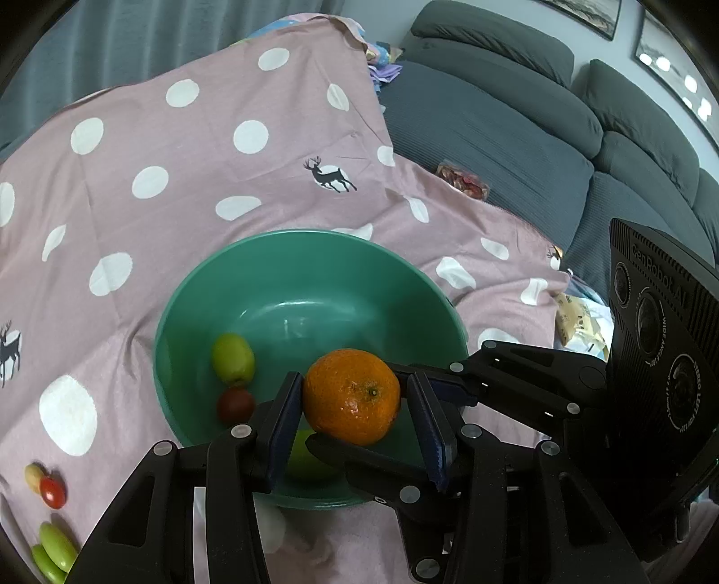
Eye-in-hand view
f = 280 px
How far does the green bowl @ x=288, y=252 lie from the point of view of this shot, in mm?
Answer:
Roughly 233mm
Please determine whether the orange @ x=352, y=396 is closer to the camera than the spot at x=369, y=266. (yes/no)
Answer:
Yes
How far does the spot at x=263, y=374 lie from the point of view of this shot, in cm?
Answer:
Roughly 21.6cm
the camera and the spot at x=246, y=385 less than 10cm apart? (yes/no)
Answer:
No
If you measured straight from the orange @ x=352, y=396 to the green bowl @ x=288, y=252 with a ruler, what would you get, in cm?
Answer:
Roughly 16.6cm
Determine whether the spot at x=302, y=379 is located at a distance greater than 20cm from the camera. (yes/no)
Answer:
No
